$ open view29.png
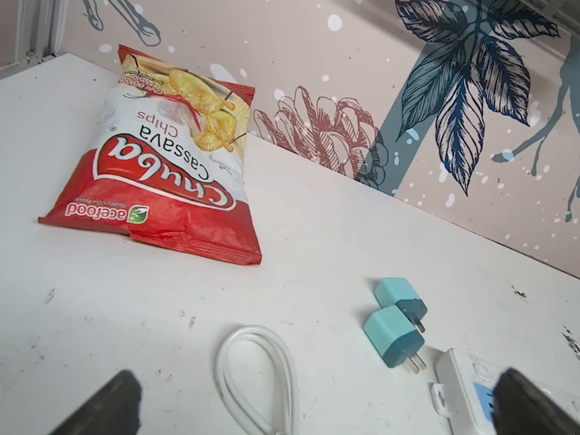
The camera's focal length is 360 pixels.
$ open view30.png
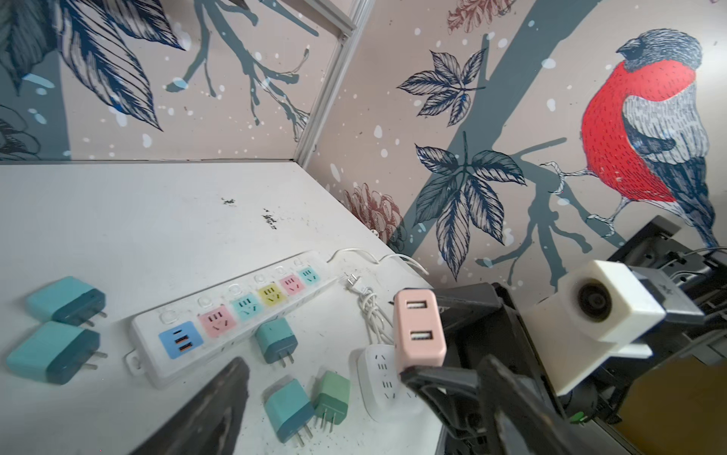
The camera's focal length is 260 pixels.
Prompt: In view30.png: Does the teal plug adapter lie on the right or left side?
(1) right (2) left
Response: (2) left

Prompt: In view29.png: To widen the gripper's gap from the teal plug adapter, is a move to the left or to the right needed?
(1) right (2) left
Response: (2) left

